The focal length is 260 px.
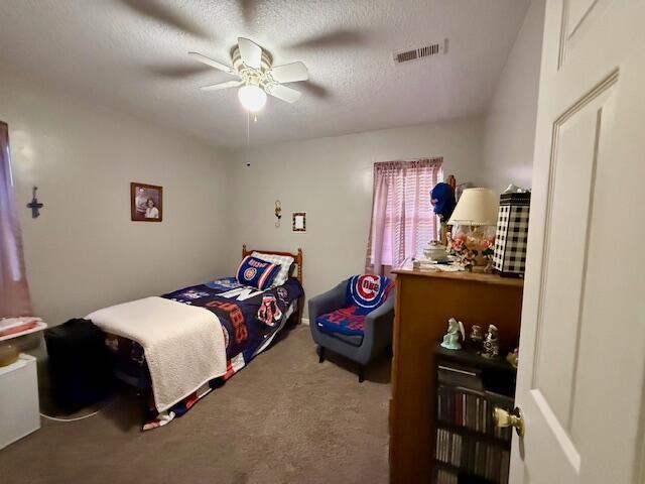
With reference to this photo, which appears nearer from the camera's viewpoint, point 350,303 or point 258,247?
point 350,303

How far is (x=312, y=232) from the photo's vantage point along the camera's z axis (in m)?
3.49

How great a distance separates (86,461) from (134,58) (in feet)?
8.22

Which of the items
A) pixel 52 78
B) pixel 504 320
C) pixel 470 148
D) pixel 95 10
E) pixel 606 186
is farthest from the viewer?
pixel 470 148

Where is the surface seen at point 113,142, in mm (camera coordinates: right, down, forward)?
(-2056, -976, 2600)

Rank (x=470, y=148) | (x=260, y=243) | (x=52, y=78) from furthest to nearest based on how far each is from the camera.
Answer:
(x=260, y=243)
(x=470, y=148)
(x=52, y=78)

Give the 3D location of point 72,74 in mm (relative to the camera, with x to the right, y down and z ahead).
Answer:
(-1870, -1253, 1975)

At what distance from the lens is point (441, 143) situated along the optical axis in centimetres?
280

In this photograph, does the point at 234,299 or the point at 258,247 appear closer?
the point at 234,299

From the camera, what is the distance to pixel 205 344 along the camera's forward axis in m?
2.10

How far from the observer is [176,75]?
6.45 feet

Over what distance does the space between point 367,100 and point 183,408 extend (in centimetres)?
286

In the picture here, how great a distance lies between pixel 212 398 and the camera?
2.09 meters

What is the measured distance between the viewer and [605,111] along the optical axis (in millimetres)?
423

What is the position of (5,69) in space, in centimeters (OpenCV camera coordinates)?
(-230, -126, 192)

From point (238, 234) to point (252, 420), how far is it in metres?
2.67

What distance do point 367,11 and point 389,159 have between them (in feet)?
5.80

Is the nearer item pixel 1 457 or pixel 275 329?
pixel 1 457

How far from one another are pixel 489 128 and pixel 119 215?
143 inches

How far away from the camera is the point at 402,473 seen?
4.30 feet

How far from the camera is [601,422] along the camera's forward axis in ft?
1.24

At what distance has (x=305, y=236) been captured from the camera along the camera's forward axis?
11.6 ft

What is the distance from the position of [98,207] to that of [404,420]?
306 cm
